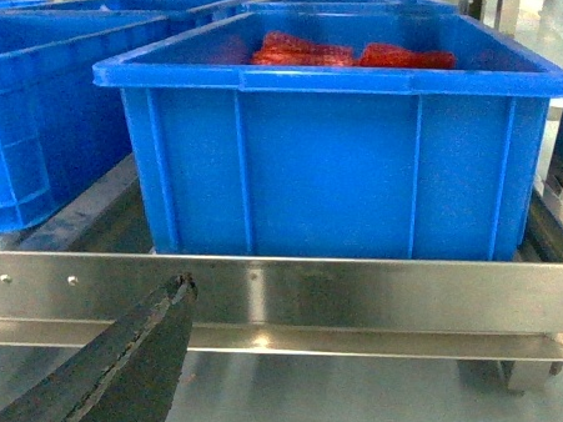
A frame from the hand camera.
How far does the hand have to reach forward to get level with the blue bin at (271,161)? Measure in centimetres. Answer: For the fingertips to be even with the blue bin at (271,161), the arm must advance 26.6 centimetres.
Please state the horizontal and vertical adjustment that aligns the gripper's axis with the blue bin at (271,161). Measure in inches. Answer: To line the gripper up with the blue bin at (271,161) in its own frame, it should move 2.8 inches to the left and 4.6 inches down.
